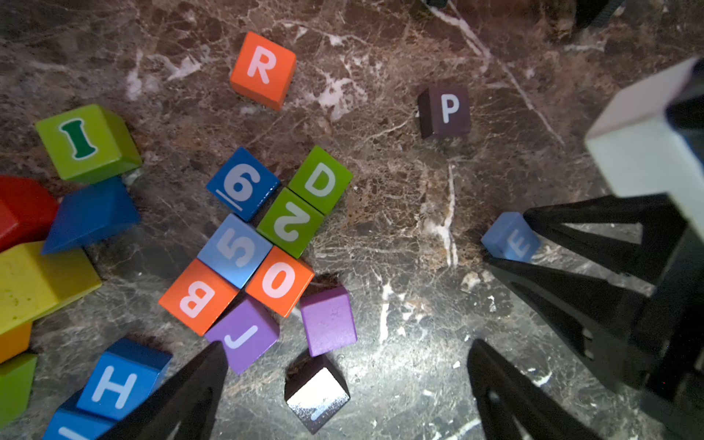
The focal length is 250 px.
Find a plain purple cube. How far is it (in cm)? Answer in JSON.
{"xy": [326, 310], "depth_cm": 15.1}
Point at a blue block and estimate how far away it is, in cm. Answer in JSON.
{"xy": [243, 184], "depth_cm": 14.1}
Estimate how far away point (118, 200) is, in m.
0.132
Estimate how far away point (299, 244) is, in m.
0.147
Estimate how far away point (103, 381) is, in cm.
12.8
